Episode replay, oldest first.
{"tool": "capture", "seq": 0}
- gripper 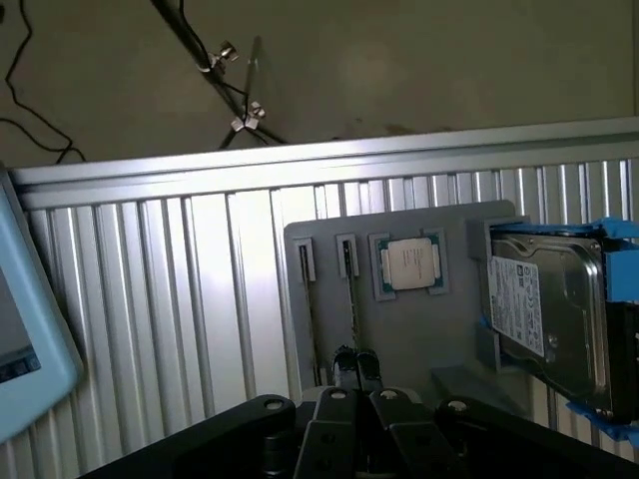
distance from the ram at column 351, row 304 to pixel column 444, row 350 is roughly 0.10 metres
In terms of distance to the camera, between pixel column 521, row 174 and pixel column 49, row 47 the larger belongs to pixel column 49, row 47.
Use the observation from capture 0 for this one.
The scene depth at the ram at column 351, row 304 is 0.34 metres.
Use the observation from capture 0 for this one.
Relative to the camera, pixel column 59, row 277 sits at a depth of 0.35 metres.
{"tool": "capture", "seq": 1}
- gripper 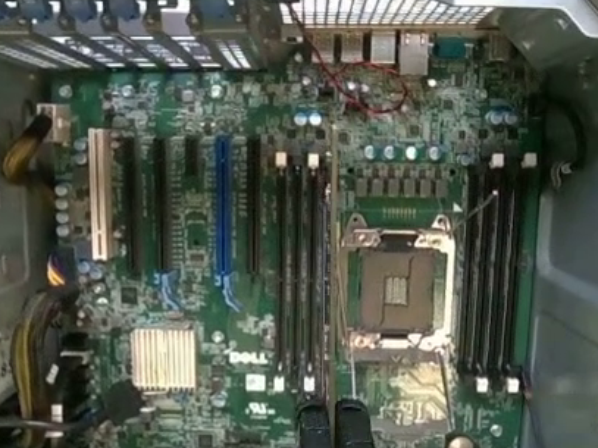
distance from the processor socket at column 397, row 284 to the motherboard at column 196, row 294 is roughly 0.14 metres
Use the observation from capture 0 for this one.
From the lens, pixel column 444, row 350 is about 0.35 metres away.
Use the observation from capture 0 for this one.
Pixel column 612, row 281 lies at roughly 0.20 metres from the camera.
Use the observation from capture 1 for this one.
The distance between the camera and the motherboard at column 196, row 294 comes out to 0.39 metres.
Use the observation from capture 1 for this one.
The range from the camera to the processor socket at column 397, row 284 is 0.39 metres.
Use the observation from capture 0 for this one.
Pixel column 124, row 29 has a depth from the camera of 1.18 metres.
